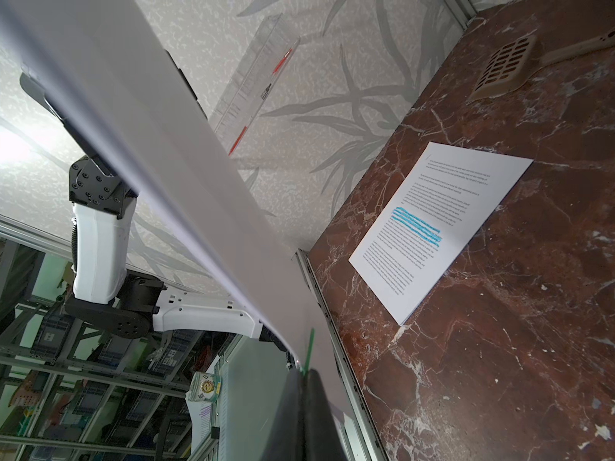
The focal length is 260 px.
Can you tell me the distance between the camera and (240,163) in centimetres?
71.3

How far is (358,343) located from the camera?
0.490 m

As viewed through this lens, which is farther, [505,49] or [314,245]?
[314,245]

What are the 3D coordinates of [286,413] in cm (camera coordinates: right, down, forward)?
(-0.6, 4.7, 7.1)

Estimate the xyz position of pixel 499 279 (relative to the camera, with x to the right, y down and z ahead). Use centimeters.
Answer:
(25.2, 6.0, 34.5)

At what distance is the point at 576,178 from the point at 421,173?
0.242 m

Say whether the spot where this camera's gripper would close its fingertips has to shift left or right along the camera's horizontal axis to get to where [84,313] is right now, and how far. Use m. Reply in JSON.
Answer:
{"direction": "left", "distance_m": 0.338}

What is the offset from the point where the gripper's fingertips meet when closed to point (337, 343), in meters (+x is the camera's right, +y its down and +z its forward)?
(0.063, 0.166, 0.440)

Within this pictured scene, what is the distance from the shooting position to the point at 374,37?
65.2cm

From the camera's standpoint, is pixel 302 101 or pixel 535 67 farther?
pixel 302 101

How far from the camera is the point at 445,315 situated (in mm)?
382

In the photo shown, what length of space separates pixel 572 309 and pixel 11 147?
1040 mm

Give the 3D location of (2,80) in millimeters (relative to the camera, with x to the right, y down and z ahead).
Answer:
(-640, -295, 530)

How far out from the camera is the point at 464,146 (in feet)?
1.588

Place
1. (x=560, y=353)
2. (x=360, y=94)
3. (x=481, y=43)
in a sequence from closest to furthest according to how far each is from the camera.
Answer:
(x=560, y=353), (x=481, y=43), (x=360, y=94)

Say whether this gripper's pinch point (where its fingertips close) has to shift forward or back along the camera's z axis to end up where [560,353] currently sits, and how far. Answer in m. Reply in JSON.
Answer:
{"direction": "forward", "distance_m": 0.178}

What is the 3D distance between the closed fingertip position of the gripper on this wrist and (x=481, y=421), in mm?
323

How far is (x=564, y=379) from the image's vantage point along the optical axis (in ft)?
0.861

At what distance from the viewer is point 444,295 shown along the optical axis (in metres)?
0.396

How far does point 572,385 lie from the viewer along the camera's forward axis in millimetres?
256

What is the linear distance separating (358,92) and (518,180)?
1.493 ft

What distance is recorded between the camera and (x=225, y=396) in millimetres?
839

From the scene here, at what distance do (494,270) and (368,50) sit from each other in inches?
22.57

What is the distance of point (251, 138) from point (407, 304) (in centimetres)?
53.1

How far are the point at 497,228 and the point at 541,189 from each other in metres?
0.067

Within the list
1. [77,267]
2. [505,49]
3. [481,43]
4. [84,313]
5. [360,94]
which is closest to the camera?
[77,267]

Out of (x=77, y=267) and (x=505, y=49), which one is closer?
(x=77, y=267)
